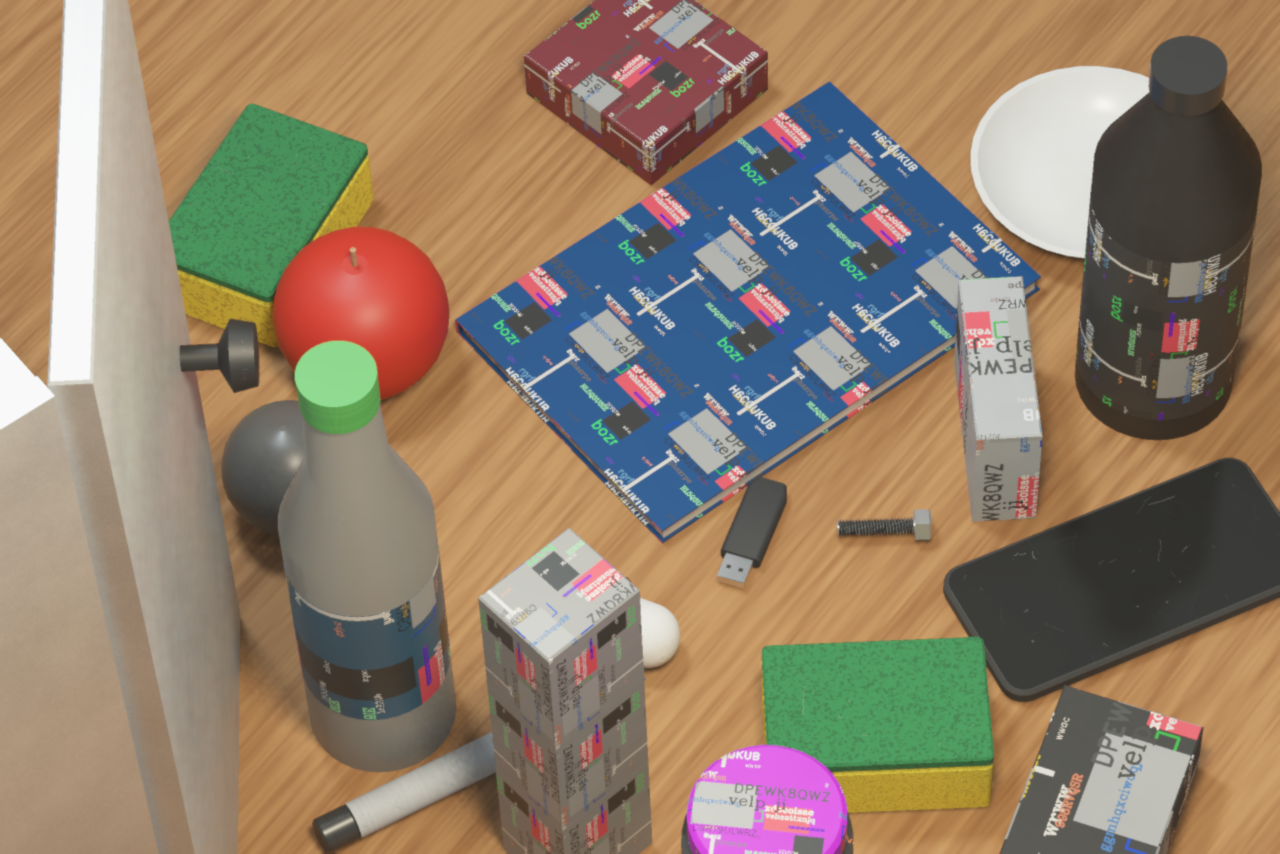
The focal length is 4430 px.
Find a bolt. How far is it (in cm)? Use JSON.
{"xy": [888, 526], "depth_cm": 184.0}
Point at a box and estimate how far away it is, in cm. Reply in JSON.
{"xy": [997, 399], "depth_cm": 181.2}
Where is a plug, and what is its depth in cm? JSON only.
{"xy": [751, 530], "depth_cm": 184.1}
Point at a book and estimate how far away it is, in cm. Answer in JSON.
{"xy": [741, 309], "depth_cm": 190.7}
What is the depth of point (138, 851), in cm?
157.3
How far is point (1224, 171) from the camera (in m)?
1.75
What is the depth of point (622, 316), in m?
1.91
